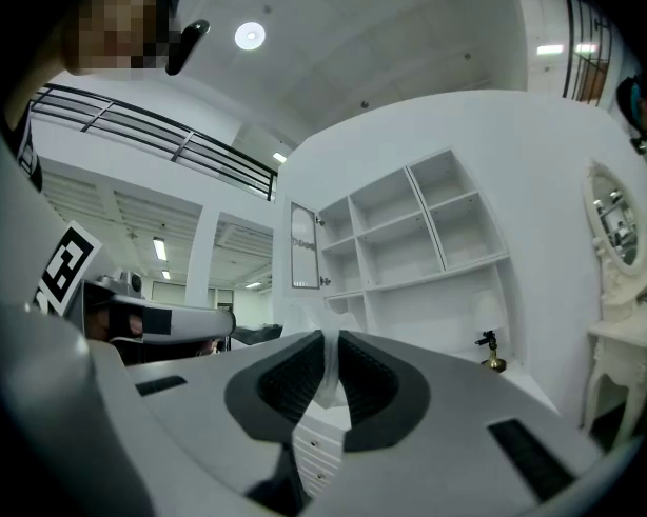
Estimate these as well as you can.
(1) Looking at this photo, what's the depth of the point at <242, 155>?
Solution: Approximately 253.1 cm.
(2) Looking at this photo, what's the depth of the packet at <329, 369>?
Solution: Approximately 10.2 cm.
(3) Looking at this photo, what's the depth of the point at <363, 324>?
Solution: Approximately 103.2 cm.
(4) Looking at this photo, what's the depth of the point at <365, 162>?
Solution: Approximately 133.2 cm.
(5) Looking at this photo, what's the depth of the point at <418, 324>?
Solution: Approximately 80.8 cm.
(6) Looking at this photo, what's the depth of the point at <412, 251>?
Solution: Approximately 91.3 cm.
